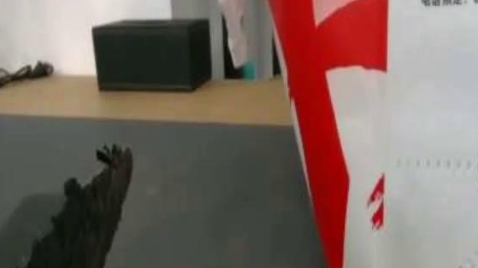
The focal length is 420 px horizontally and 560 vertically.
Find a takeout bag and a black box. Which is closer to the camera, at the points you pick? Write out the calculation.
Takeout bag: pixel (470, 6), depth: about 21.3 cm
Black box: pixel (142, 55), depth: about 79.5 cm
Compare the depths: 21.3 < 79.5
Closer to the camera: takeout bag
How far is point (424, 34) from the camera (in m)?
0.22
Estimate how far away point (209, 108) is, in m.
0.72
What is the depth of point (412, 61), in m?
0.22
